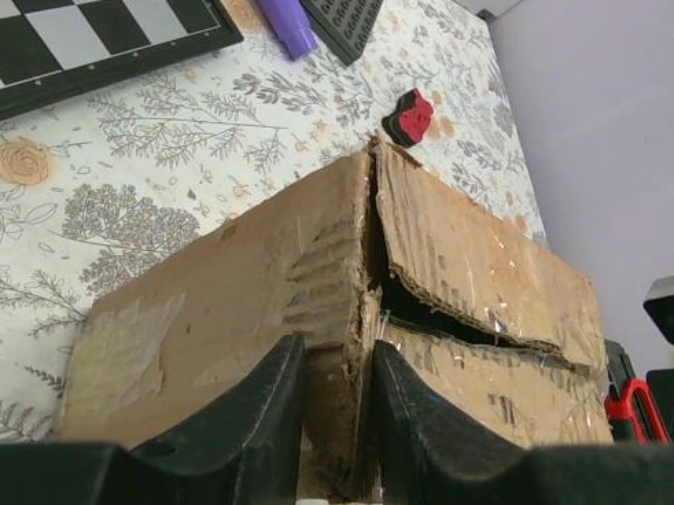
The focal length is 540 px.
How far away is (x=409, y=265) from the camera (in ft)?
0.515

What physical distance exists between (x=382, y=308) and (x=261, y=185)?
297 mm

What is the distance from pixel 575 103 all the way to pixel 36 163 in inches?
29.62

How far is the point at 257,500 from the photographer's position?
2.80 inches

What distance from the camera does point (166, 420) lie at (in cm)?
17.6

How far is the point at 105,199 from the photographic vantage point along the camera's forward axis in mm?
339

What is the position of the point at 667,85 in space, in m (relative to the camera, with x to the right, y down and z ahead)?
(0.448, -0.225, 0.730)

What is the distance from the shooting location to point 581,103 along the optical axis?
2.664 feet

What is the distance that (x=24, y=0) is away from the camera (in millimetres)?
323

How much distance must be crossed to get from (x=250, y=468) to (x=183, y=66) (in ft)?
1.316

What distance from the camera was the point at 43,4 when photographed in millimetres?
331

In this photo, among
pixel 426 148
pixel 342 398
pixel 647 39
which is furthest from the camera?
pixel 647 39

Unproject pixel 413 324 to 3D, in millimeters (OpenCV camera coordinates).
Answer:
(24, 22, 166)

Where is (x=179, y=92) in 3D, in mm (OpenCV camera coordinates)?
(-117, -118, 406)

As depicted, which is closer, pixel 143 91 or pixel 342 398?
pixel 342 398

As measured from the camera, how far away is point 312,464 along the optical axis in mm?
132

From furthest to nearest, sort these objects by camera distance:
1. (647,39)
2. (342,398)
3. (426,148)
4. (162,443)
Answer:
(647,39) → (426,148) → (342,398) → (162,443)

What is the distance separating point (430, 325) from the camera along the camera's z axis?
0.566ft

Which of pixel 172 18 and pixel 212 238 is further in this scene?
pixel 172 18

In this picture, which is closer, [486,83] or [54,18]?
[54,18]

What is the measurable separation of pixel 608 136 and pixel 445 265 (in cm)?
72.6

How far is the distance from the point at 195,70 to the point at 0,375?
0.262 m

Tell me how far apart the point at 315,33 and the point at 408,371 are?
1.626ft
